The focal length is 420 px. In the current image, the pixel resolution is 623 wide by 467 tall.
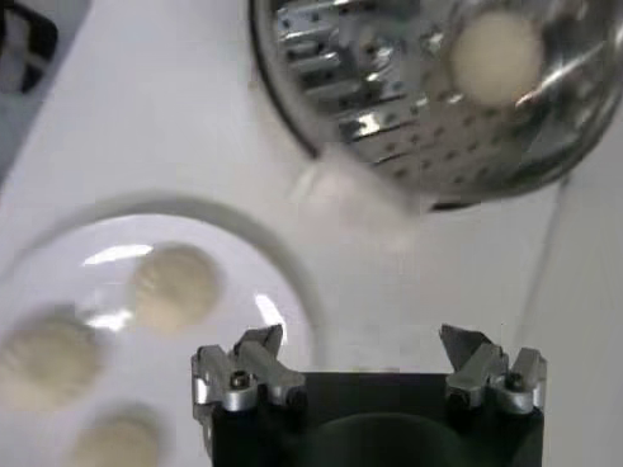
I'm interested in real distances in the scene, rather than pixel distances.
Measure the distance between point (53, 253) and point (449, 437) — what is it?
41.4cm

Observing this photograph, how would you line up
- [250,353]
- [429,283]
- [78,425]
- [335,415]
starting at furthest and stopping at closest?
[429,283] > [78,425] > [250,353] > [335,415]

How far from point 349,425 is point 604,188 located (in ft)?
1.797

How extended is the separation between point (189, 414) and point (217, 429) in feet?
1.069

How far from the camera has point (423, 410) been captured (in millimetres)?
141

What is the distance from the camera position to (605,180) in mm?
516

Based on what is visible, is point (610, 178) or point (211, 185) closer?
point (211, 185)

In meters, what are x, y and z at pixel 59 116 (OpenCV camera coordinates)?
(-0.247, -0.115, 0.426)

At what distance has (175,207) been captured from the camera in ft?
1.434

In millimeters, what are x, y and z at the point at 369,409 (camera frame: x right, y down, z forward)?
(21, 62, 144)

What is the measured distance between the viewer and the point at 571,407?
1.611 ft

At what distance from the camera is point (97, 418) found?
16.25 inches

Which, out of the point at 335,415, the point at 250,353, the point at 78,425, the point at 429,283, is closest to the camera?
the point at 335,415

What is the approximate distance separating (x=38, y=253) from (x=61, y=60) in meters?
0.648

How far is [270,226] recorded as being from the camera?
45.1 cm

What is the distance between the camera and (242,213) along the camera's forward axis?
0.447 m

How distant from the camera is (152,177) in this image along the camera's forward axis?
436 mm

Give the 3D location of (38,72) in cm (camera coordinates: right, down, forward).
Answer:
(-54.6, -32.2, 87.5)

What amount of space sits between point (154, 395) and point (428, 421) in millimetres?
361

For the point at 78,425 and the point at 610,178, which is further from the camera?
the point at 610,178

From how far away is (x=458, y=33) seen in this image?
34.1 centimetres

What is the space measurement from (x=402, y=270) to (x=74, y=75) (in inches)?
15.65

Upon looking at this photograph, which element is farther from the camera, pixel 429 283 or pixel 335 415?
pixel 429 283
